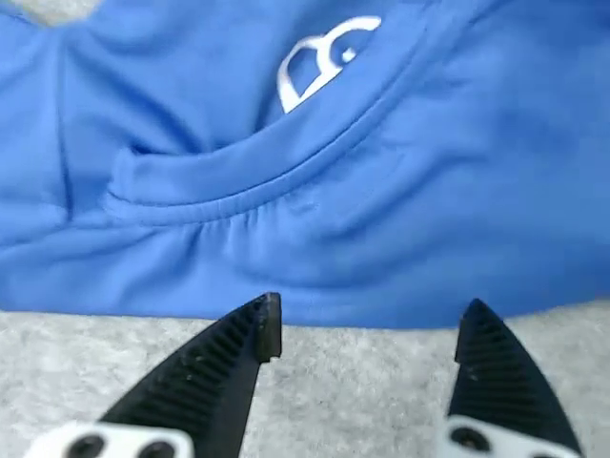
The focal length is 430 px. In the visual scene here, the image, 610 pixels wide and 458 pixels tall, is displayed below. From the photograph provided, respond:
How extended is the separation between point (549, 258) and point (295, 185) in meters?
0.087

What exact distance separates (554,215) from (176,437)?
0.130 meters

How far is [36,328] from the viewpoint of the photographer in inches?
6.75

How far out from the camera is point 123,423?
0.079 meters

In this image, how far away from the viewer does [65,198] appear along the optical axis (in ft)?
0.495

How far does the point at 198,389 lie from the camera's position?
3.50 inches

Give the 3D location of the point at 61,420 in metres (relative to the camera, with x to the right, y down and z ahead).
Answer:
(-0.097, 0.081, 0.180)

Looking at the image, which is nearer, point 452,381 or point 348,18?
point 348,18

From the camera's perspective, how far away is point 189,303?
15.7 cm

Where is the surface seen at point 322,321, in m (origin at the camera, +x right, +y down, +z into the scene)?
(0.010, 0.034, 0.153)

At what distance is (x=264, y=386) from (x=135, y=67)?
127mm

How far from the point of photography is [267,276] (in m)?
0.151

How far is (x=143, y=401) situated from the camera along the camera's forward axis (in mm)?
85

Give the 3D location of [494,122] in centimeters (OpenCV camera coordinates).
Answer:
(6.5, -3.3, 14.1)

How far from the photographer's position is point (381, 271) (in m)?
0.148

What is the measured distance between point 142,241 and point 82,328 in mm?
50

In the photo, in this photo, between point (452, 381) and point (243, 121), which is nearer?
point (243, 121)

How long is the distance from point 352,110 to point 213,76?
48 mm

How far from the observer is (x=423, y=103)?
13.9 centimetres

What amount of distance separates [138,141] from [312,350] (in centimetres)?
10.0
